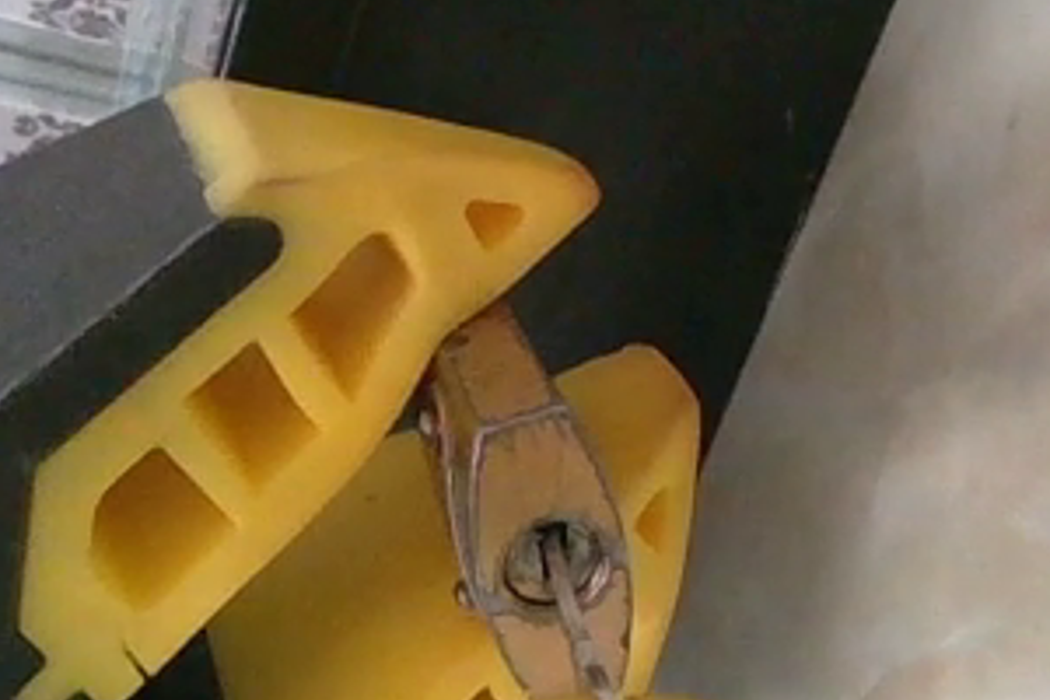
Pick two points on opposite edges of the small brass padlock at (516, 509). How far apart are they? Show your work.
True size: about 1.3 cm
Endpoints: (451, 526), (607, 486)
Apparent size = sqrt((607 - 451)^2 + (526 - 486)^2) = 161 px
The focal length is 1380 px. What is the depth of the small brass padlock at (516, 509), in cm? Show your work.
Depth = focal length * true size / apparent size = 1380 * 1.3 / 161 = 11.1 cm
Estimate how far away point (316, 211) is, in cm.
10.9
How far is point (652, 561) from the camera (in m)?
0.142
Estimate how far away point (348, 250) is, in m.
0.111
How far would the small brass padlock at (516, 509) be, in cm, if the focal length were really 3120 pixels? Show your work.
Depth = focal length * true size / apparent size = 3120 * 1.3 / 161 = 25.2 cm
